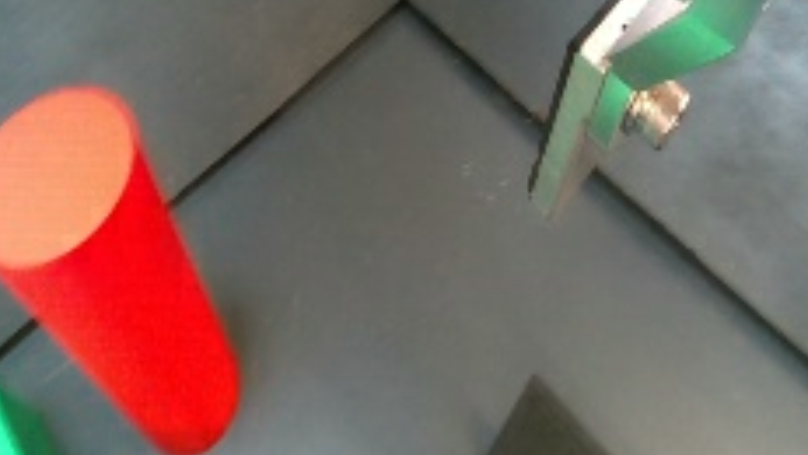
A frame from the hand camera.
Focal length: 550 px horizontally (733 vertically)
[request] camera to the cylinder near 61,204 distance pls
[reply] About 16.0 centimetres.
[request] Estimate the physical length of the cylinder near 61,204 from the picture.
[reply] I make the cylinder near 61,204 about 14.3 centimetres.
